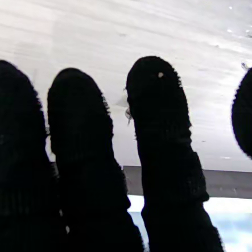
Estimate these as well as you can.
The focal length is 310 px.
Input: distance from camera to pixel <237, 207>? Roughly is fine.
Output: roughly 25 inches
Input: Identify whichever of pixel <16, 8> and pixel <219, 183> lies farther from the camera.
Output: pixel <219, 183>
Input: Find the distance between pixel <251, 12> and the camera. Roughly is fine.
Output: roughly 5 inches
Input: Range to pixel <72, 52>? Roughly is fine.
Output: roughly 6 inches
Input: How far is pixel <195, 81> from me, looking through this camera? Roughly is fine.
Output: roughly 8 inches
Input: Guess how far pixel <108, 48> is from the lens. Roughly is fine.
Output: roughly 6 inches
